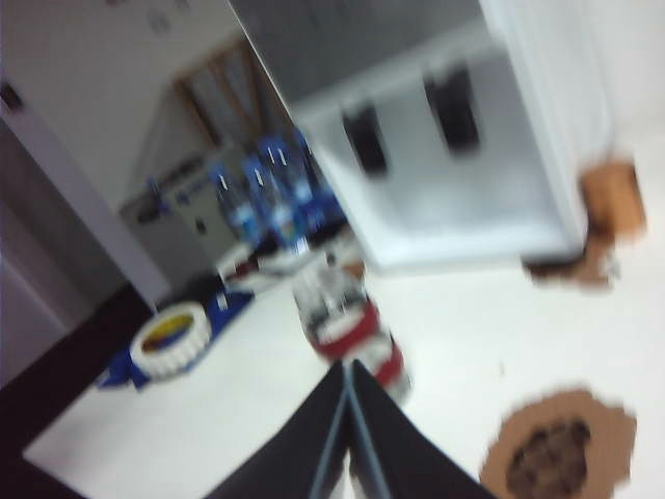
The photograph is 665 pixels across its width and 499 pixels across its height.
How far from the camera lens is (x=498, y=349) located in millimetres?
405

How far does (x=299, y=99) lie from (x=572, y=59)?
10.63 inches

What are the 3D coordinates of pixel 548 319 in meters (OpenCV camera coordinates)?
(0.179, 0.061, 0.404)

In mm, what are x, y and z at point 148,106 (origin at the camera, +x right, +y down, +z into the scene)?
(-995, -740, 2481)

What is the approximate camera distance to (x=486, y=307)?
0.457 m

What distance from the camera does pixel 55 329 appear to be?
3.845m

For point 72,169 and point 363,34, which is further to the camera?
point 72,169

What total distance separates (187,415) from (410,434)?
1.819 feet

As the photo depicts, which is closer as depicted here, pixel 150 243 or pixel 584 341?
pixel 584 341

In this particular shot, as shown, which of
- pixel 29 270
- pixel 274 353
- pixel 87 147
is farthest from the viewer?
pixel 29 270

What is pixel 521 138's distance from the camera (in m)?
0.430

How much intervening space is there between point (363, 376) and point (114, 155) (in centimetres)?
258.9

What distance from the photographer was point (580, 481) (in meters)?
0.287

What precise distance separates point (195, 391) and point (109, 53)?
2.292 m

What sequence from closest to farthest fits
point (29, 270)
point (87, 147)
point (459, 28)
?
point (459, 28)
point (87, 147)
point (29, 270)

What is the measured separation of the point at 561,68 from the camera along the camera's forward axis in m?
0.434

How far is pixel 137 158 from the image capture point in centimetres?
244.5

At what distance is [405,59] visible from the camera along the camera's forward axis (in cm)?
40.1

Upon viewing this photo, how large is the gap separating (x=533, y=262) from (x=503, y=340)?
4.12 inches

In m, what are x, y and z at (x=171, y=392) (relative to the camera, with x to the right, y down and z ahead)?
(-0.220, 0.190, 0.626)

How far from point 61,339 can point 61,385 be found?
0.794 meters

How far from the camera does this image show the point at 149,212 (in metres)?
2.271

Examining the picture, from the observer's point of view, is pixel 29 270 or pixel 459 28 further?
pixel 29 270
